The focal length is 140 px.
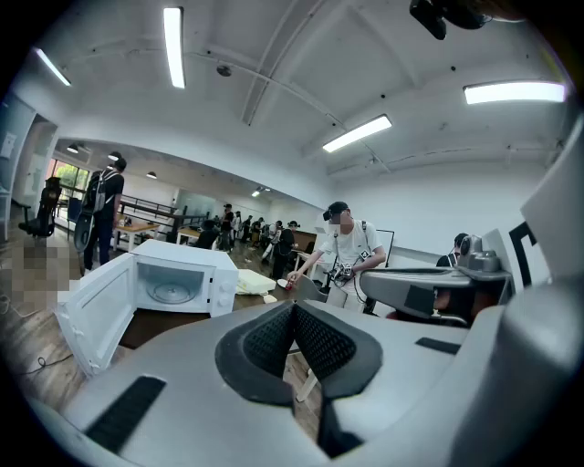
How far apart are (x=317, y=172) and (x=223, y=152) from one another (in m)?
2.493

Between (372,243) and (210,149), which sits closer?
(372,243)

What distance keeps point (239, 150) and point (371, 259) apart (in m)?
3.201

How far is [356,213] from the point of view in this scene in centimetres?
326.9

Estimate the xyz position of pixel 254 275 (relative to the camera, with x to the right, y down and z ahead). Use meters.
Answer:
(-0.310, 0.345, 1.053)

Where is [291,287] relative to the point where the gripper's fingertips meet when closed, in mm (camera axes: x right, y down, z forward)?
(-20, 440, 1074)

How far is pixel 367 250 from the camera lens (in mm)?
1175

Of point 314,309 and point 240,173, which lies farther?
point 240,173

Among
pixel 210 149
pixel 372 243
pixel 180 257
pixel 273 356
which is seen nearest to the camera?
pixel 273 356

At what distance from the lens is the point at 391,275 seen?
0.331ft

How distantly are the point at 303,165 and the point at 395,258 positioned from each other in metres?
3.136

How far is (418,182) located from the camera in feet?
6.874

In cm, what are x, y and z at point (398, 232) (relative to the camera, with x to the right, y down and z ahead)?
(210.2, -1.3, 236.6)

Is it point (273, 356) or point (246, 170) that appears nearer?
point (273, 356)

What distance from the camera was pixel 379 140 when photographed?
1.982 meters

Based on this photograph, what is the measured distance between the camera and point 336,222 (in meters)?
1.226

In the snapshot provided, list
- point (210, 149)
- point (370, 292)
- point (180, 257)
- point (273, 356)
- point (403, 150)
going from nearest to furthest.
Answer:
point (273, 356) → point (370, 292) → point (180, 257) → point (403, 150) → point (210, 149)

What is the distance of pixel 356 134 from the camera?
66.12 inches

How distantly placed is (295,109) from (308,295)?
312.6 cm

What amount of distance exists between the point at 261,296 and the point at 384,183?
133.03 inches

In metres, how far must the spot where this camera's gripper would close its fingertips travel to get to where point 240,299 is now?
0.830

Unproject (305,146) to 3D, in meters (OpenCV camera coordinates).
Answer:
(0.318, -2.241, 3.223)

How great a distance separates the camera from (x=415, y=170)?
2137 millimetres

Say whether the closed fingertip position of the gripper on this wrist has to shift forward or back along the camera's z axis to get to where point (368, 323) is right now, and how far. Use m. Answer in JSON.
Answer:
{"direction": "back", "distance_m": 0.047}

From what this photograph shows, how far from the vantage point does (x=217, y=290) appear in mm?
530

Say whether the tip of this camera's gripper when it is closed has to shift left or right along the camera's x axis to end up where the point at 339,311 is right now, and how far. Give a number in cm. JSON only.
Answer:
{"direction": "right", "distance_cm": 2.4}

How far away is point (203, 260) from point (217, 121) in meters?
3.328
